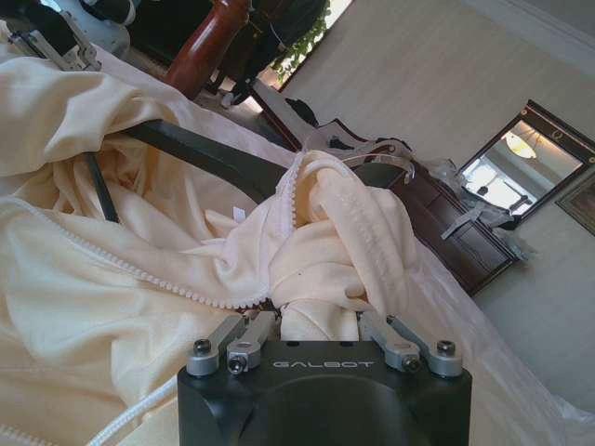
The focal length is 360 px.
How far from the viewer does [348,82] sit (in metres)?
4.22

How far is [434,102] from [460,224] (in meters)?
1.45

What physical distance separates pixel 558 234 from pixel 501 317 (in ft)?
2.71

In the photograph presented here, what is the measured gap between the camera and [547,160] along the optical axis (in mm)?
3024

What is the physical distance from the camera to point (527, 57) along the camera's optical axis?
323.9cm

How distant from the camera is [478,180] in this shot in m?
3.29

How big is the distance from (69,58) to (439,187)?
3.01m

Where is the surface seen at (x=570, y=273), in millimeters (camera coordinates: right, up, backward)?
(2219, -387, -2886)

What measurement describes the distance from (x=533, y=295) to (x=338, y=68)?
314.6 cm

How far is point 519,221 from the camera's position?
307.2cm

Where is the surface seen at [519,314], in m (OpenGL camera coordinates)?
(1.904, -0.752, -3.040)

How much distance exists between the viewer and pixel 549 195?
9.808ft

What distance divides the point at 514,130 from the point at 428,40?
135.6 centimetres

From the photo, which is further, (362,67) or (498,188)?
(362,67)

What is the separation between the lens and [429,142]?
3.62 meters

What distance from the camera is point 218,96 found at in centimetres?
391.6

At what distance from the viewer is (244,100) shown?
173.74 inches

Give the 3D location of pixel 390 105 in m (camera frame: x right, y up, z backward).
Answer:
(1.038, 1.292, -3.897)

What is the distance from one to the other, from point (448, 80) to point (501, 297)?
7.029 ft

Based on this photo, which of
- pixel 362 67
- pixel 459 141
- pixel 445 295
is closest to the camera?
pixel 445 295

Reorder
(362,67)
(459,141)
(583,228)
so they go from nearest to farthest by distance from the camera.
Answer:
1. (583,228)
2. (459,141)
3. (362,67)

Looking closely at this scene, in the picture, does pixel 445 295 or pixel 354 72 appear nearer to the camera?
pixel 445 295

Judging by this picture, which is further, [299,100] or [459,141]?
[299,100]
